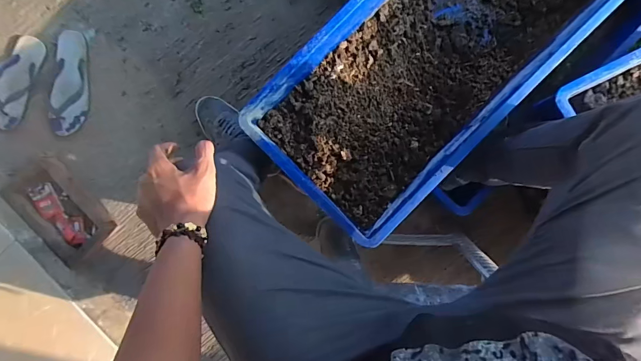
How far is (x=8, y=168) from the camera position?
1.033 metres

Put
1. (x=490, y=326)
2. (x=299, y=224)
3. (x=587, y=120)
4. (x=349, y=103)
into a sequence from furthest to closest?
(x=299, y=224), (x=349, y=103), (x=587, y=120), (x=490, y=326)

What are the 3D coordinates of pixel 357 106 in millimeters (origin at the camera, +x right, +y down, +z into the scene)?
(74, -148, 707)

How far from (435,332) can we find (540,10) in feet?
2.413

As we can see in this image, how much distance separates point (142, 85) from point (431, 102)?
29.47 inches

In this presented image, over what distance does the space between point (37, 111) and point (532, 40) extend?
4.035 ft

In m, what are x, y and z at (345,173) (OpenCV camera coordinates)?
(0.048, -0.013, 0.681)

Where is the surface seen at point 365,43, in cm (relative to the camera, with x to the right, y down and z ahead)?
(9.0, -27.5, 71.1)

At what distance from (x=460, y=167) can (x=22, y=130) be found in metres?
1.135

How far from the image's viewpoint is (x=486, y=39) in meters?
0.770

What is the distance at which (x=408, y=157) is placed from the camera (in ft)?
2.307

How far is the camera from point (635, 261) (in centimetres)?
34.7

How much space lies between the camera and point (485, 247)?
93.7 centimetres

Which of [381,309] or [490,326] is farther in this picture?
[381,309]

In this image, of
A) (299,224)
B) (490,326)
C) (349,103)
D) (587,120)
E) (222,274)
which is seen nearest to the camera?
(490,326)

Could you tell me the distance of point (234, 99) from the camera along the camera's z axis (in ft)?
3.025

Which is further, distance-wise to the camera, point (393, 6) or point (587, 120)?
point (393, 6)

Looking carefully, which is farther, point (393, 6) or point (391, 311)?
point (393, 6)

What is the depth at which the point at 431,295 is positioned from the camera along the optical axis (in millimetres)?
496

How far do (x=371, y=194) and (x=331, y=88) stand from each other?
0.737 ft

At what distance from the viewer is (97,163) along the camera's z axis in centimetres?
95.1

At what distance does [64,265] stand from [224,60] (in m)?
0.676

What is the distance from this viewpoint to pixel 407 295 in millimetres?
496
